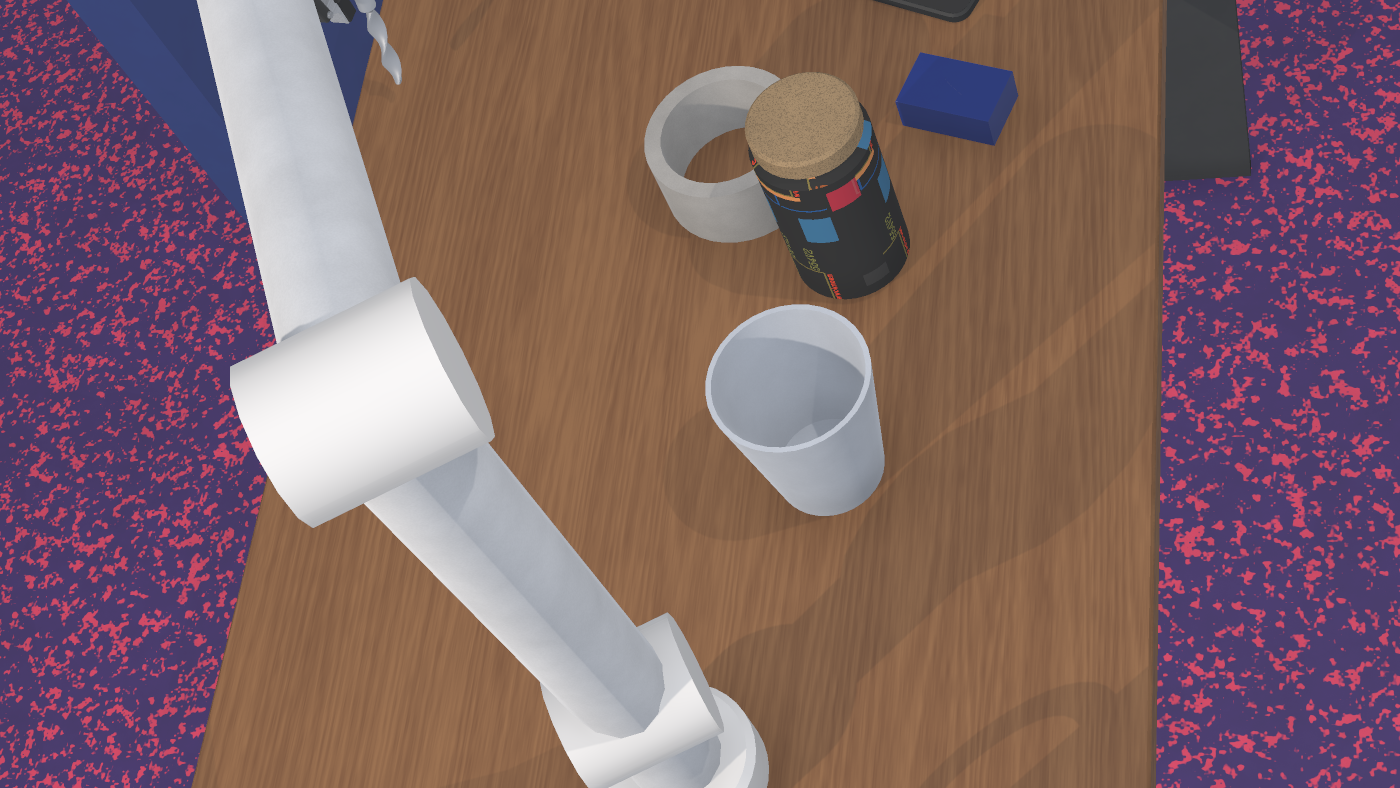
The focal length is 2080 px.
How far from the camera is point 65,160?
274.0cm

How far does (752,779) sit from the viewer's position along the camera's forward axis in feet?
3.450

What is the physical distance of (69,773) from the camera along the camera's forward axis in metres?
2.265

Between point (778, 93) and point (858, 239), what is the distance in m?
0.095

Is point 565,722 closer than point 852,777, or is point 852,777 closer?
point 565,722

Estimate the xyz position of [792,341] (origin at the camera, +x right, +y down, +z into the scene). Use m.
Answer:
(0.050, -0.028, 1.121)

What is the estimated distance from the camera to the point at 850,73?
4.258 ft

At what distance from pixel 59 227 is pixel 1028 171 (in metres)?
1.779

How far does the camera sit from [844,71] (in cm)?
130.0

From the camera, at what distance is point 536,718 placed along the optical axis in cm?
113.5

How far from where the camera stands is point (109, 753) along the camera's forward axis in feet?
7.426

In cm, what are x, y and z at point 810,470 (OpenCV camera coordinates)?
(5.7, 4.0, 108.3)

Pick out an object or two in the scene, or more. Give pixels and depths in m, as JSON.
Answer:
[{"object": "block", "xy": [957, 98], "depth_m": 1.234}]

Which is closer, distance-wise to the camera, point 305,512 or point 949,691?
point 305,512

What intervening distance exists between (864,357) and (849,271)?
0.121 m

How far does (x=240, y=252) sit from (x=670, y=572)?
1545 millimetres

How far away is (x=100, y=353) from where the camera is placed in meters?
2.555

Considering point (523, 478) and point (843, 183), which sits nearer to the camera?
point (843, 183)
